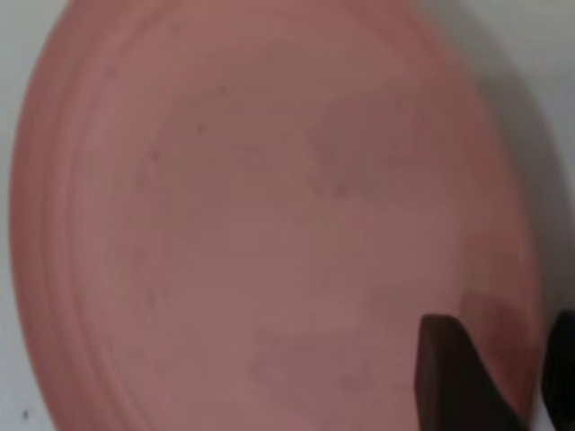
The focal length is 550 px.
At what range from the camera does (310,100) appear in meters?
0.155

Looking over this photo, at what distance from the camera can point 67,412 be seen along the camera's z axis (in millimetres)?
223

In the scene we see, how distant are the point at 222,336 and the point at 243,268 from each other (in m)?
0.025

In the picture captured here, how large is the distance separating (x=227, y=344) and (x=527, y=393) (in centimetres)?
9.1

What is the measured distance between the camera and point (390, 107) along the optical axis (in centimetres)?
14.1

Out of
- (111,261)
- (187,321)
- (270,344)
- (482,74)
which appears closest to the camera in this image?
(482,74)

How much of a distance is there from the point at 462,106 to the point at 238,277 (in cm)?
8.5

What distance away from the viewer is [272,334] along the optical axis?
0.168 meters

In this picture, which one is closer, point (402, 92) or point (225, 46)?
point (402, 92)

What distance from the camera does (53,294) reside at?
23.1 centimetres

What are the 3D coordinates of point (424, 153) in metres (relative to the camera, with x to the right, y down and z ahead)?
(0.035, -0.017, 0.137)

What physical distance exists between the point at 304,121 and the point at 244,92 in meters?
0.024

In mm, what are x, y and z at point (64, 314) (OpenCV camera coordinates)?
(-90, 39, 228)

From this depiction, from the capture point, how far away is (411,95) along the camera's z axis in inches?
5.43

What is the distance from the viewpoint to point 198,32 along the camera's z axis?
7.01 inches

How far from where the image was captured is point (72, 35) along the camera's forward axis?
21.5 centimetres

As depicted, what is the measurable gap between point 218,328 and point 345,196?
0.065 metres

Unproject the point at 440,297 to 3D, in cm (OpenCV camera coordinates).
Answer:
(3.9, 1.9, 13.7)

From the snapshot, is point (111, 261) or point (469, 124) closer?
point (469, 124)

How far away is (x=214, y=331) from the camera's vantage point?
7.17 inches

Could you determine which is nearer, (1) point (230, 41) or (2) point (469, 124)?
(2) point (469, 124)

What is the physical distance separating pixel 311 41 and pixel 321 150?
3.0cm

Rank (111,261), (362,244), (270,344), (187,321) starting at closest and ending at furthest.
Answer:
(362,244) < (270,344) < (187,321) < (111,261)
